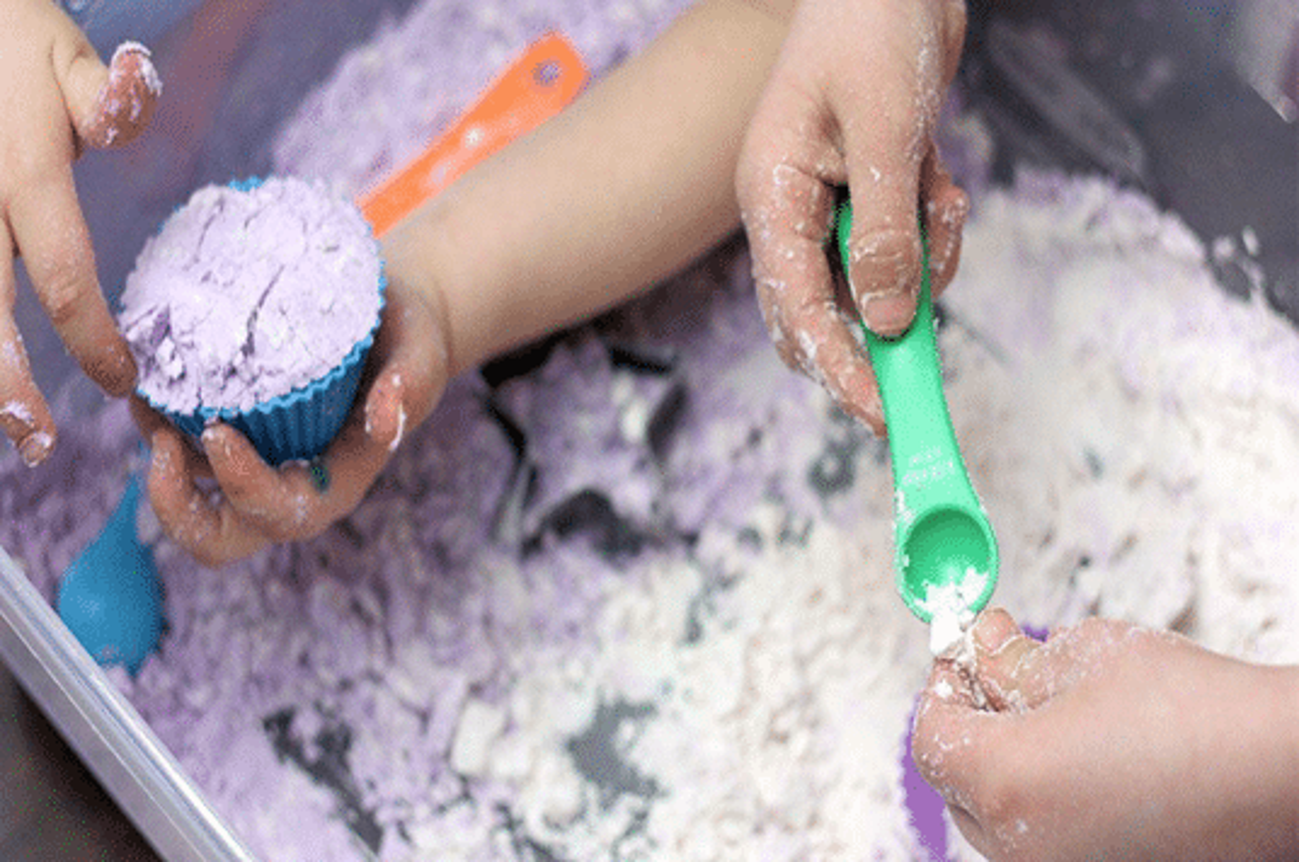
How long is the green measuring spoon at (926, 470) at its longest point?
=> 0.099 metres
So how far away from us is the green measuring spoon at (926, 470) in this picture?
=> 0.479 metres
